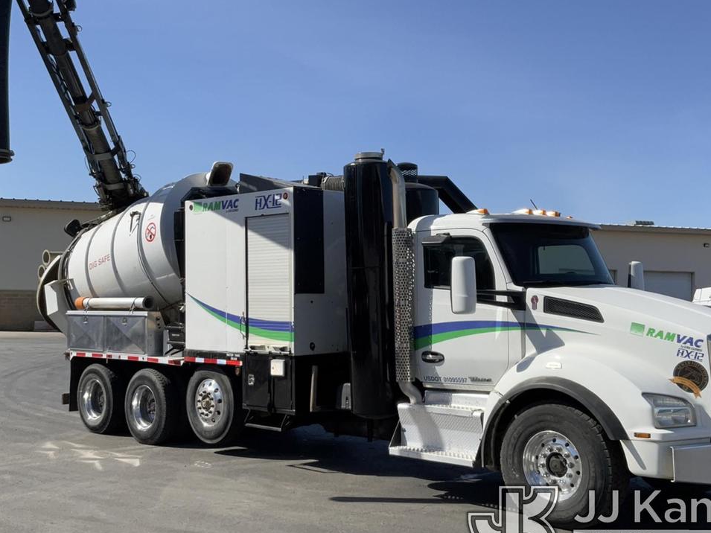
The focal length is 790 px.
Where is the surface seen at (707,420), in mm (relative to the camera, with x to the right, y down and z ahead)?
(2723, 1188, 6167)

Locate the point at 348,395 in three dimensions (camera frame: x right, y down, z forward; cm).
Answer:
(-8, 136, 839)

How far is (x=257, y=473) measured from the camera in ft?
29.4

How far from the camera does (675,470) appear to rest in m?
5.96

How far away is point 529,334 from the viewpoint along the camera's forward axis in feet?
23.4

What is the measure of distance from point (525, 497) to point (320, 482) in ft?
8.42

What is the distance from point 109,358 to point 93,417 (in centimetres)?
98

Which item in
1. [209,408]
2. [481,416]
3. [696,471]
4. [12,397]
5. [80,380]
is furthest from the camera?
[12,397]

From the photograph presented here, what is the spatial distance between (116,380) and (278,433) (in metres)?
2.46

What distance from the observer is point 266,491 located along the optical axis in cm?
802

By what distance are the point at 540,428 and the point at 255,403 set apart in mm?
3591

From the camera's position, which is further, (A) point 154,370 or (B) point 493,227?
(A) point 154,370

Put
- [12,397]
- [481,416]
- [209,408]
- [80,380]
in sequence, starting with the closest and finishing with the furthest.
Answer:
[481,416] < [209,408] < [80,380] < [12,397]

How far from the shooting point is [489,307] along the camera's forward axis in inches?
289

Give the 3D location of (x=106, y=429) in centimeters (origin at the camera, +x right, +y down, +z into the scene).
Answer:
(-359, 236, 1145)

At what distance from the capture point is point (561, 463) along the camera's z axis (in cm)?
654

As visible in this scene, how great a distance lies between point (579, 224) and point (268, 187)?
12.5ft

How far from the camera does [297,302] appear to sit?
8.64 meters

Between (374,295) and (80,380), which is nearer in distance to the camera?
(374,295)

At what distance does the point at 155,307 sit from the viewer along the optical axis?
1130cm

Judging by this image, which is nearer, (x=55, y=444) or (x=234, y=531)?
(x=234, y=531)

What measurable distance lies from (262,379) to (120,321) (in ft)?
11.1

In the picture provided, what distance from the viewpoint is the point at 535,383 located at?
261 inches
